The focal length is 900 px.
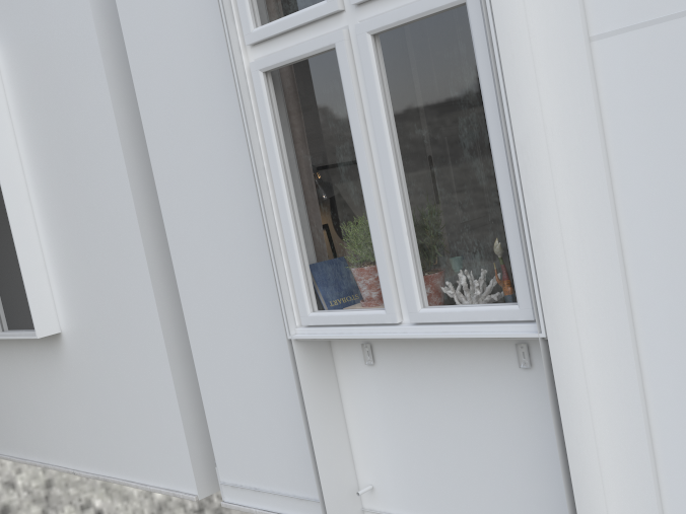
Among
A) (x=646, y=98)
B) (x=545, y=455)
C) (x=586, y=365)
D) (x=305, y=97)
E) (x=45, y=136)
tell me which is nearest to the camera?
(x=646, y=98)

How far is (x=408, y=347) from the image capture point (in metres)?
3.01

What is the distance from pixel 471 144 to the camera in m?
2.52

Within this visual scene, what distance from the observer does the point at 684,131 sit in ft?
7.17

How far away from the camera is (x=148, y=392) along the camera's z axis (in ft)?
14.1

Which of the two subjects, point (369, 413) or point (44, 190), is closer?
point (369, 413)

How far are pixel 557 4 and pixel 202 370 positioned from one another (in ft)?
7.52

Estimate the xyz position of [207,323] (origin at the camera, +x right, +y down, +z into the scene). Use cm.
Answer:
(-57, 28, 384)

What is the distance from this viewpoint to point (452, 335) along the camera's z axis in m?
2.63

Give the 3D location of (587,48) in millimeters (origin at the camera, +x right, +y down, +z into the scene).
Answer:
(629, -539, 2311)

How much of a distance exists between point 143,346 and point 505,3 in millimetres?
2574

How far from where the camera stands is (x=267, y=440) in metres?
3.70

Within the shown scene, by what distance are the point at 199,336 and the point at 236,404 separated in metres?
0.34

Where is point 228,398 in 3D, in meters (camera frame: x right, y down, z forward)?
(-0.48, 0.60, 3.83)

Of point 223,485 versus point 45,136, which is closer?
point 223,485

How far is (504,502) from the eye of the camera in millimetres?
2836

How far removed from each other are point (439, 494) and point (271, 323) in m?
0.95

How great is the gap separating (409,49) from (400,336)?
34.0 inches

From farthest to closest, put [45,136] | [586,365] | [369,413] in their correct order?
1. [45,136]
2. [369,413]
3. [586,365]

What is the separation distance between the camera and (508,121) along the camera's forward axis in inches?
92.3

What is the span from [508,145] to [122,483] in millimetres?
3134

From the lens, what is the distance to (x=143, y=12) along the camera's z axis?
3715mm

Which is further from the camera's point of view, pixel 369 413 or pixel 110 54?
pixel 110 54
